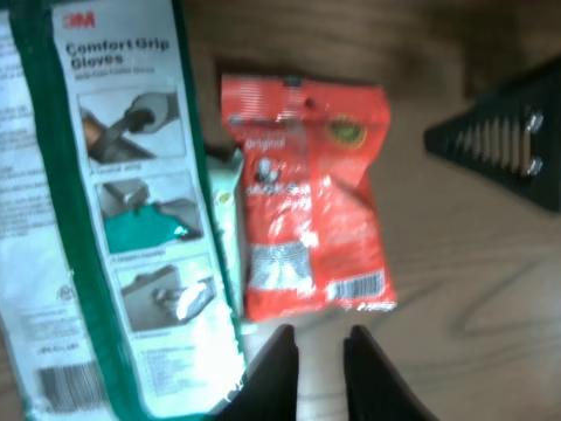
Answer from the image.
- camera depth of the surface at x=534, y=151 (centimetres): 16
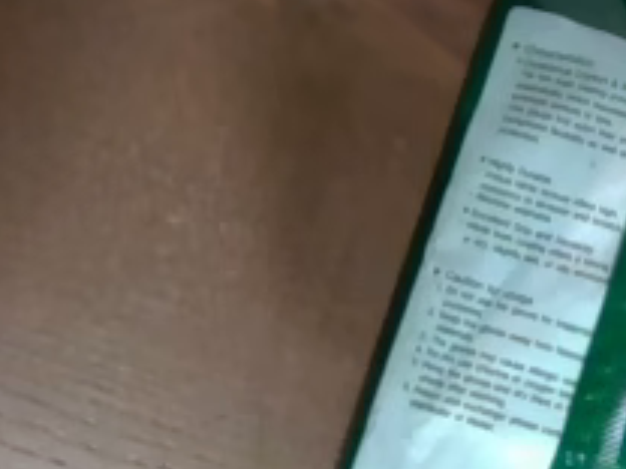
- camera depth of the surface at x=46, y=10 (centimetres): 28
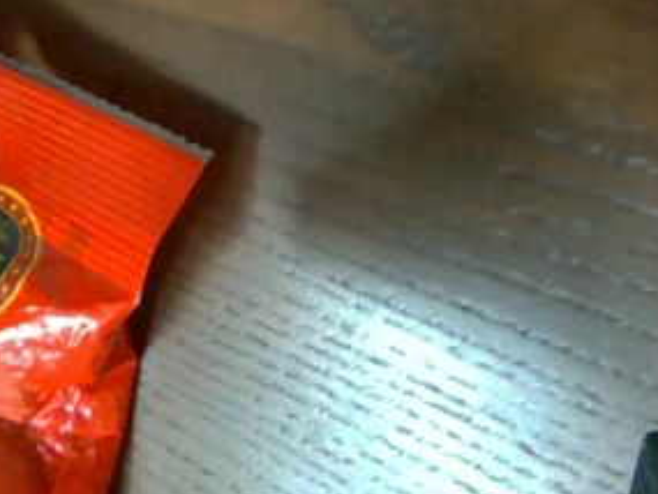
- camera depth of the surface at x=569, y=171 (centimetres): 11
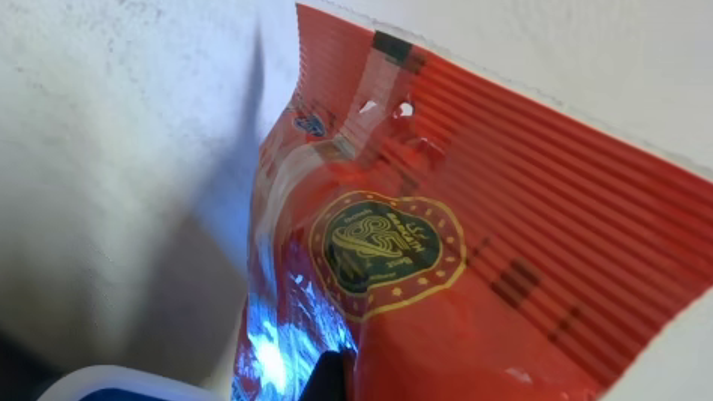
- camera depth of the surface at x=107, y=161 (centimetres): 17
